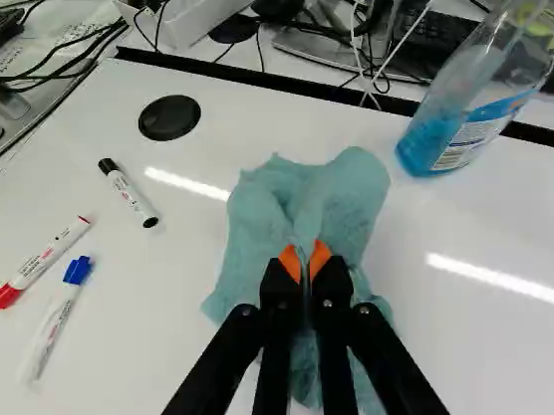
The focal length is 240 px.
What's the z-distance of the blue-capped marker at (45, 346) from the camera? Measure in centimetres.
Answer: Looks like 20.5 centimetres.
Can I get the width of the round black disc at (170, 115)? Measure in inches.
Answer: Maybe 3.5 inches.
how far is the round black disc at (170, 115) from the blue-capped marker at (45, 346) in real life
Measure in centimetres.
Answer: Somewhere around 29.1 centimetres.
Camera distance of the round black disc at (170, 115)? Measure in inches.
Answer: I'd estimate 13.2 inches.
